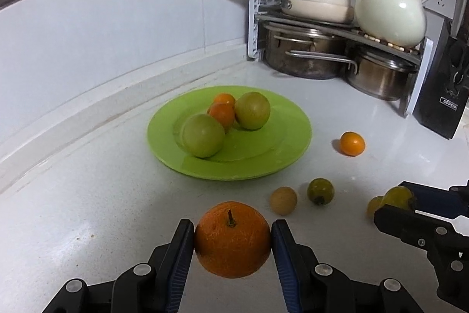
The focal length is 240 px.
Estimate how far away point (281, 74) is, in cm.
49.5
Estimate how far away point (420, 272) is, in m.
0.16
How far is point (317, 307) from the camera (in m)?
0.06
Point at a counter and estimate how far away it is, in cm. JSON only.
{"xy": [80, 211], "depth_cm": 22.2}
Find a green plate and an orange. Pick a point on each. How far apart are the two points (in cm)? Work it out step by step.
Green plate: at (273, 150), depth ≈ 28.0 cm
Orange: at (232, 238), depth ≈ 10.4 cm
Gap in the image plane ≈ 7.1 cm
Depth gap = 28.0 - 10.4 = 17.6 cm
Straight-line distance = √(gap in the image plane² + depth gap²) = √(7.1² + 17.6²) = 19.0 cm
